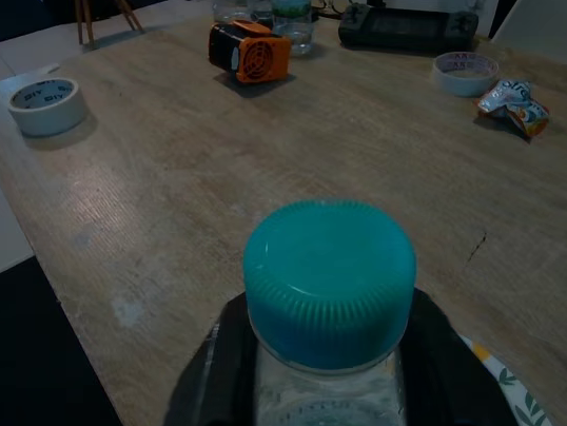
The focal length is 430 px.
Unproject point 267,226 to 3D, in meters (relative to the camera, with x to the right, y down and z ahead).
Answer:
(-0.003, 0.003, 0.079)

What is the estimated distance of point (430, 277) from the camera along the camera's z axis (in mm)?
297

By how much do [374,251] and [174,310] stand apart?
246mm

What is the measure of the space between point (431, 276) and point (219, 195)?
18.8 cm

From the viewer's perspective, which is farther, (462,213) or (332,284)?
(462,213)

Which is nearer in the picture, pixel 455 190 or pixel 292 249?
pixel 292 249

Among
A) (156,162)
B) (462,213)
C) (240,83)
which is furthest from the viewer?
(240,83)

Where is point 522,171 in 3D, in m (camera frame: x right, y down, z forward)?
(0.210, -0.037, 0.371)

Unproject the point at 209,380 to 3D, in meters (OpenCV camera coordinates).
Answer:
(-0.012, 0.027, 0.068)

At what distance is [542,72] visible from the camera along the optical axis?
49.2 cm

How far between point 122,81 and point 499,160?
46.3cm

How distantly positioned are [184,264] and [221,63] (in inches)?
11.25

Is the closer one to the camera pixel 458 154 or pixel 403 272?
pixel 403 272

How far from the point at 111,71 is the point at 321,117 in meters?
0.325

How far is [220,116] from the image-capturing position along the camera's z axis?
1.565 ft

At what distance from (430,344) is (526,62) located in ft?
1.819

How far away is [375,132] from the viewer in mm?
430

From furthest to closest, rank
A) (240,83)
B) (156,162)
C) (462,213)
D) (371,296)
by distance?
(240,83) → (156,162) → (462,213) → (371,296)

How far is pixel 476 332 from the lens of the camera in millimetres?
264

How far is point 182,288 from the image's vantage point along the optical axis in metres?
0.305

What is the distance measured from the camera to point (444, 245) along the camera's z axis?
0.317 m

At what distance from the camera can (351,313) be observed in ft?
0.210

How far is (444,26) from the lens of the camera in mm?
539
